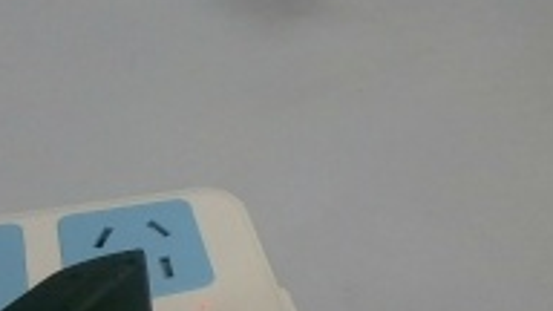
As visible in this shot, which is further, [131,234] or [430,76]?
[430,76]

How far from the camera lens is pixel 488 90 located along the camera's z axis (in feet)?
1.000

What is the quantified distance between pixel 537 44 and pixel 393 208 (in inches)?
6.96

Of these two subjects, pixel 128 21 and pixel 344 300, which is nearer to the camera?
pixel 344 300

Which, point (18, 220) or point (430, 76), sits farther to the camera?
point (430, 76)

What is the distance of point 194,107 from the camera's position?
278mm

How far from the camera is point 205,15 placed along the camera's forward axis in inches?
13.43

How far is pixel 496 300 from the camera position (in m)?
0.201

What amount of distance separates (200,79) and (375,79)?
0.082 meters

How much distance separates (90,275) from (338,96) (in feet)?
0.715

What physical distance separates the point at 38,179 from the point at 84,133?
0.096 ft

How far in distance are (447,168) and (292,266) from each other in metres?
0.086

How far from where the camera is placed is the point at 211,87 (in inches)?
11.43

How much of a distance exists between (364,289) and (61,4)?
220 mm

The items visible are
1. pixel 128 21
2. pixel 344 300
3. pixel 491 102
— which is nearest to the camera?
pixel 344 300

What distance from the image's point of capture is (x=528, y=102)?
30.0 cm

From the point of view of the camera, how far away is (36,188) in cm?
23.4

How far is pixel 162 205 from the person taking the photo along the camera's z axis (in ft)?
0.613

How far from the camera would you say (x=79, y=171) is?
0.242 m

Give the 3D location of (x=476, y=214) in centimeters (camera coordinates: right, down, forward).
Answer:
(7.8, 2.2, 23.4)

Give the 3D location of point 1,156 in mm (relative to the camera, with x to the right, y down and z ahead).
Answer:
(-96, 2, 246)

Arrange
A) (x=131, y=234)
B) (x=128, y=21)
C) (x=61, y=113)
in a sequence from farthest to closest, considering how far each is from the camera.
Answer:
1. (x=128, y=21)
2. (x=61, y=113)
3. (x=131, y=234)

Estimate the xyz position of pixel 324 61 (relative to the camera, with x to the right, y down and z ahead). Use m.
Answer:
(0.025, -0.045, 0.315)
